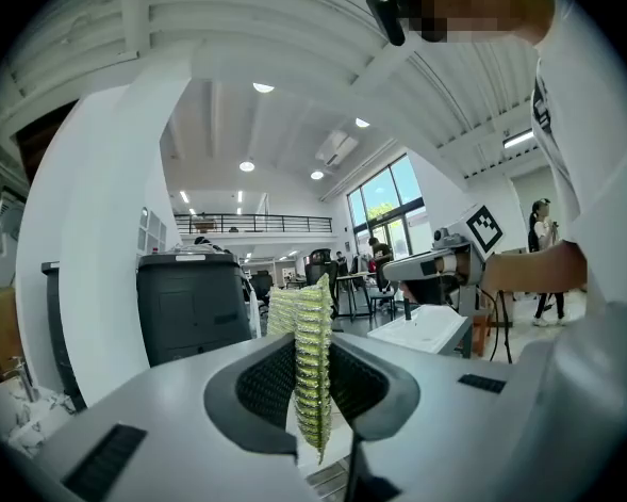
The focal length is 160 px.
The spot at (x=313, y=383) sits 0.09 metres from the camera.
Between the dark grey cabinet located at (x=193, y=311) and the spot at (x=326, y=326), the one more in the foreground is the spot at (x=326, y=326).
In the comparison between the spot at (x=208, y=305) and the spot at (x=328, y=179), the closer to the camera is the spot at (x=208, y=305).
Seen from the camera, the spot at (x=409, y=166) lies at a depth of 4.28 metres.
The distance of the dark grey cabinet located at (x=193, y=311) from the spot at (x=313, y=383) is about 0.75 metres.
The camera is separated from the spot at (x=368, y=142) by 4.65 metres.
